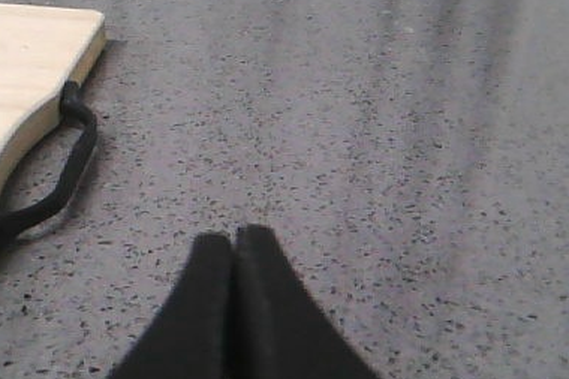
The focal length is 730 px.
| the black strap handle at <78, 162> from gripper fingertips (cm) | 16.6 |
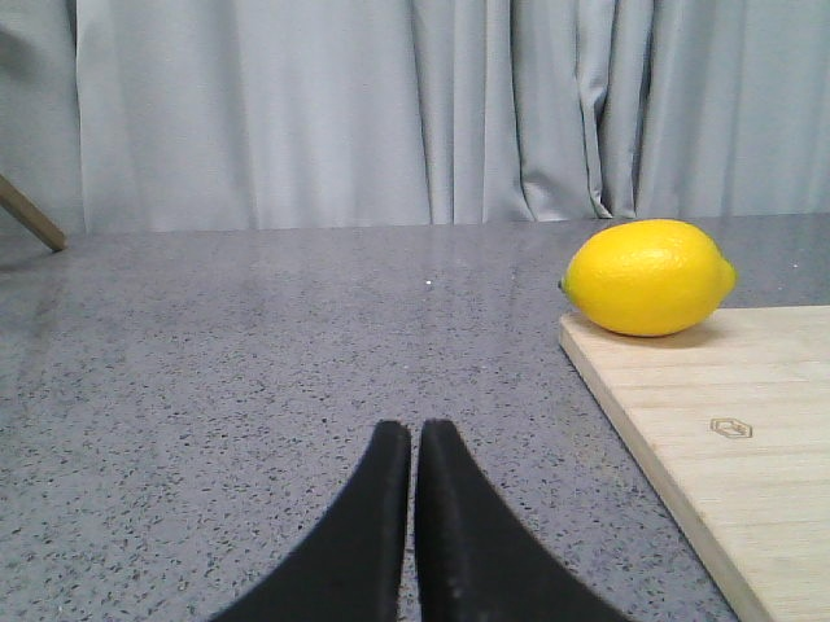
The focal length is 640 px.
| the lemon at <649, 276> from gripper fingertips (cm) | 26.2 |
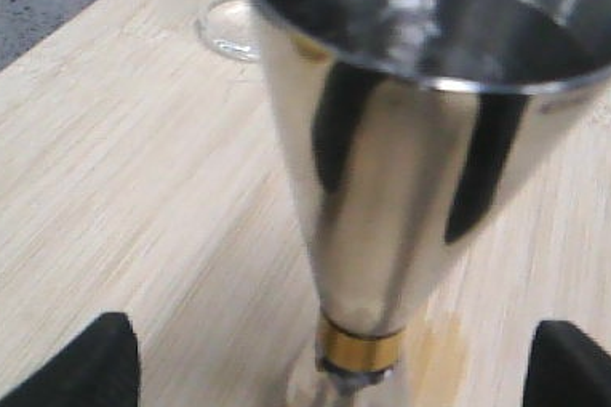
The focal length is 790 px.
| the jigger at <408, 212> from gripper fingertips (cm) | 3.5 |
